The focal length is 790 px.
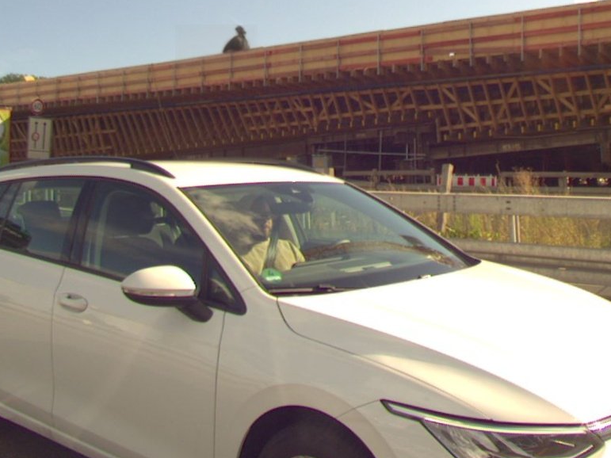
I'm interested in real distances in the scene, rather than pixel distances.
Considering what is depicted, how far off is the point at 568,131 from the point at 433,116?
4919mm

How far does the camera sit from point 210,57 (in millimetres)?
32724

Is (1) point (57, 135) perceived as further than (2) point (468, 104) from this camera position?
Yes

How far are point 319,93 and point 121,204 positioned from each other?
2791 centimetres

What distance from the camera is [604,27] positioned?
22212 mm

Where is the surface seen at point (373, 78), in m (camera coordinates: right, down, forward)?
(2.47, -5.28, 28.05)

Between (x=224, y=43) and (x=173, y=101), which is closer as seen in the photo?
(x=224, y=43)

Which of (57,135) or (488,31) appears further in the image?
(57,135)

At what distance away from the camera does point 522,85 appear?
27.9 m

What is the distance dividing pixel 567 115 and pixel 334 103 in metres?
9.30

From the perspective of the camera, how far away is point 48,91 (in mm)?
40380

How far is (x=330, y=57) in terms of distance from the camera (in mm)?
28703

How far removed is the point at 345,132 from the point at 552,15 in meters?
11.1

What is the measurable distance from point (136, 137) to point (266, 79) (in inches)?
595

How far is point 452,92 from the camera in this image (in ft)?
90.4

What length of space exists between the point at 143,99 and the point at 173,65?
2.50 meters

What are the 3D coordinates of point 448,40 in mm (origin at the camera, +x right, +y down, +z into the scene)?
(4755, -6079, 25545)

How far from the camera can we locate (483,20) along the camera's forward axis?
81.1 ft

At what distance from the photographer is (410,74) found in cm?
2660

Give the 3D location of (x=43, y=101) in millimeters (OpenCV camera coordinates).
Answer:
(-13520, -6414, 40739)

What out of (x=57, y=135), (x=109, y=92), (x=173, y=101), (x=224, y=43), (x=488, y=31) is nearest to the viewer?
(x=488, y=31)

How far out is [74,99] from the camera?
3892cm

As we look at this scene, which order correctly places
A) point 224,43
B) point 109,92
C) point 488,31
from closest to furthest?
1. point 488,31
2. point 224,43
3. point 109,92
